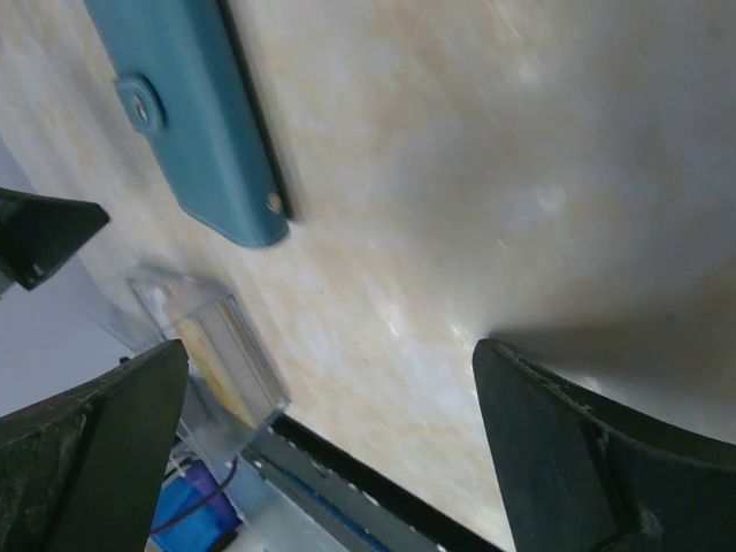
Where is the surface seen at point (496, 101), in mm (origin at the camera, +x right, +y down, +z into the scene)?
(27, -37, 106)

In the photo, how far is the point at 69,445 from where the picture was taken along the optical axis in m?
0.079

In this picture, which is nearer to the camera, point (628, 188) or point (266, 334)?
point (628, 188)

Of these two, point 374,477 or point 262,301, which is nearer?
point 262,301

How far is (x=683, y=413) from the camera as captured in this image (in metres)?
0.115

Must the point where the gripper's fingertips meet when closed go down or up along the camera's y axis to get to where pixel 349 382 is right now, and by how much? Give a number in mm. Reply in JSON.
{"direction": "down", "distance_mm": 30}

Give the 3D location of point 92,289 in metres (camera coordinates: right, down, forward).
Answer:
(-0.438, 0.021, 0.766)

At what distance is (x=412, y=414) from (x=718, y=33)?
0.169 m

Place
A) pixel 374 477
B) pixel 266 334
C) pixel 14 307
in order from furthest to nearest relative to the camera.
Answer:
pixel 14 307 > pixel 374 477 > pixel 266 334

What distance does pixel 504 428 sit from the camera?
0.123m

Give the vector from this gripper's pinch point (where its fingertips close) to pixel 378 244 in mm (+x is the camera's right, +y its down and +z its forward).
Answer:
(15, -32, 14)

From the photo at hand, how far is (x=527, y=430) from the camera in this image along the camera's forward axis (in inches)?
4.28

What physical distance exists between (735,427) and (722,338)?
23mm

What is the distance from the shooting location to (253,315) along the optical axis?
287mm

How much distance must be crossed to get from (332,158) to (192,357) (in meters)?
0.228

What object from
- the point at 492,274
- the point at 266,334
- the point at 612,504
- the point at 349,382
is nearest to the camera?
the point at 612,504

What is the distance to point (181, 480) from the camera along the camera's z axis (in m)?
0.933

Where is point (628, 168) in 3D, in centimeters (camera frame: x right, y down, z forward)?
(4.8, -2.0, 9.4)

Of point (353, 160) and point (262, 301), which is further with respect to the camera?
point (262, 301)

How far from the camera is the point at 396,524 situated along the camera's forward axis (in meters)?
0.308

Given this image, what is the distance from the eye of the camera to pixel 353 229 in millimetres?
167

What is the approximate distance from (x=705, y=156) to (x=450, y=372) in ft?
0.349

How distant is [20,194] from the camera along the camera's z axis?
0.267m

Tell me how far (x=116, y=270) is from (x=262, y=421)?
31.2 cm

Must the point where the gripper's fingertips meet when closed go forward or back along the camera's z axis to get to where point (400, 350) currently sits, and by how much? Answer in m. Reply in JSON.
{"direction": "forward", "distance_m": 0.041}

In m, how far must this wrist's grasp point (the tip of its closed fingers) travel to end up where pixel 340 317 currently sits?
0.060

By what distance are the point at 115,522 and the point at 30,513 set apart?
0.031 metres
